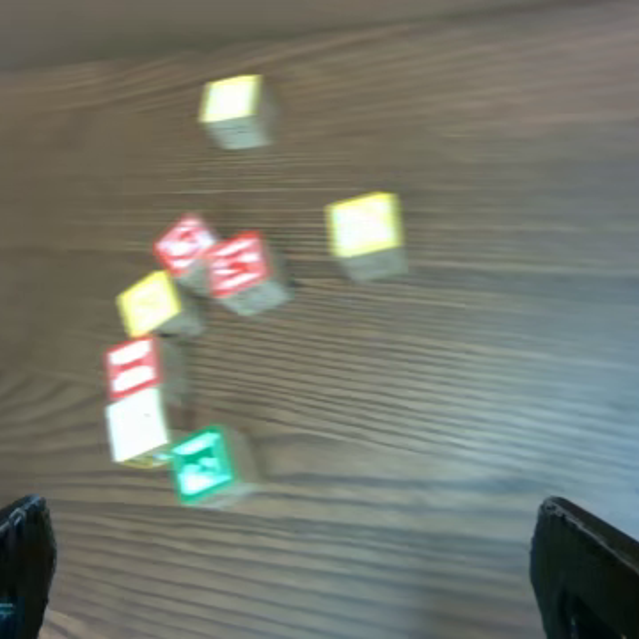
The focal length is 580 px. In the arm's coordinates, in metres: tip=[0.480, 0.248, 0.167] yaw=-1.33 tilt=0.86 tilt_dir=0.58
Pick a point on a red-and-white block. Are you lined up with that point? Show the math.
Red-and-white block: at (249, 286)
Going straight down, the gripper lands at: (437, 535)
Error right in the picture ≈ -0.080 m
Error up in the picture ≈ 0.118 m
Picture right, in the arm's axes = (cos(yaw), sin(yaw)) = (cos(-1.33), sin(-1.33)) = (0.238, -0.971)
Picture up, in the arm's axes = (-sin(yaw), cos(yaw)) = (0.971, 0.238)
Move = error right × picture right + error up × picture up = -0.080 × (0.238, -0.971) + 0.118 × (0.971, 0.238) = (0.096, 0.106) m
New position = tip + move = (0.480, 0.248) + (0.096, 0.106) = (0.576, 0.354) m
Distance to move = √(0.096² + 0.106²) = 0.143 m
Lined up (within 0.02 m)? 0.143 ≥ 0.02, so no
